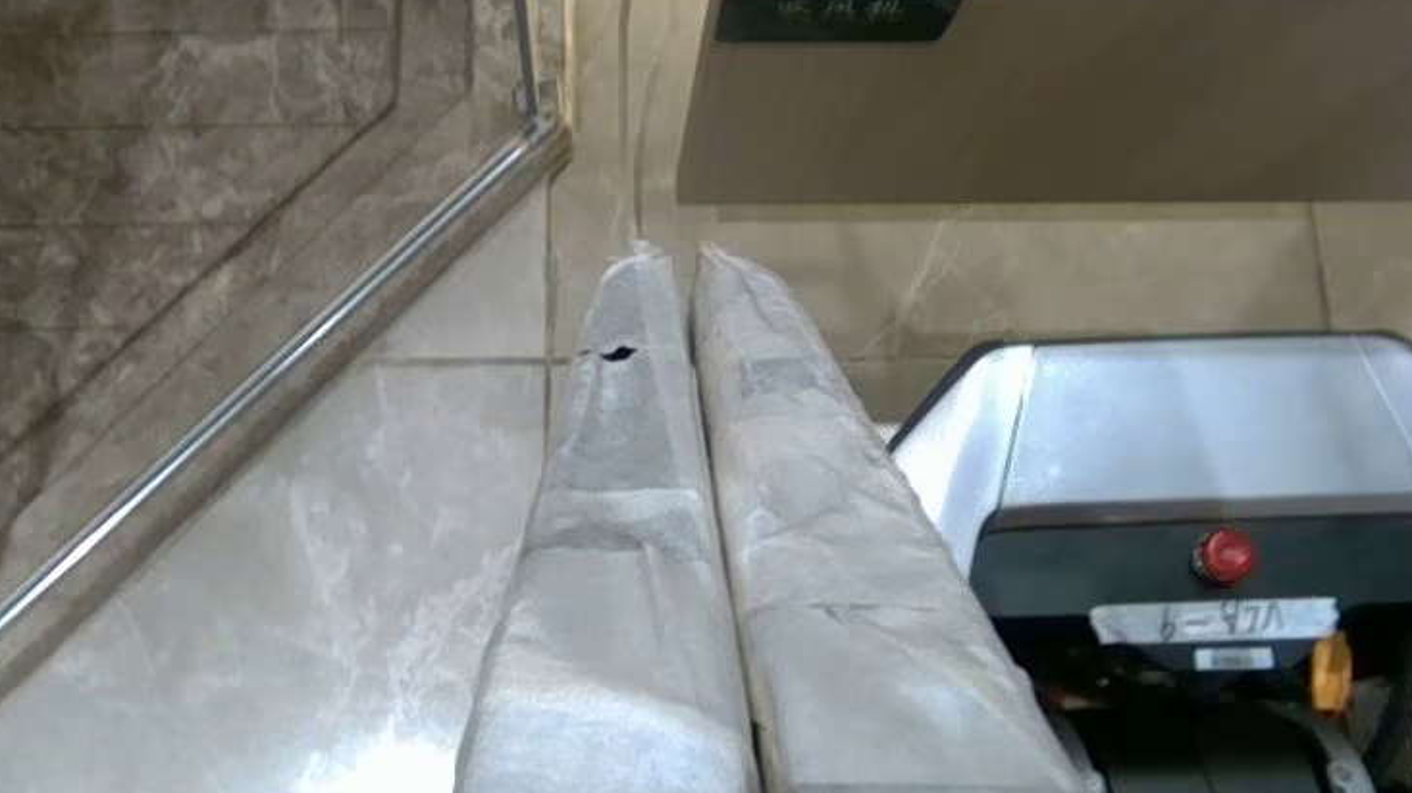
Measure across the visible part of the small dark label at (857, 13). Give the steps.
Physical span ≈ 9.7 cm
Edge pixels: (719, 13), (956, 13)
Apparent span = 956 - 719 = 237 px
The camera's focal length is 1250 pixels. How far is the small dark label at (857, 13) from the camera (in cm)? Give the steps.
Distance from the camera = focal length × physical span / apparent span = 1250 × 9.7 / 237 = 51.2 cm
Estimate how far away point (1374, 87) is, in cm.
57.2
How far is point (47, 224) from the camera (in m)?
0.931
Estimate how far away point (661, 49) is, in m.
0.990
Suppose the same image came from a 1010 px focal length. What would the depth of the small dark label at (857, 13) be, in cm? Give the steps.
Distance from the camera = focal length × physical span / apparent span = 1010 × 9.7 / 237 = 41.3 cm
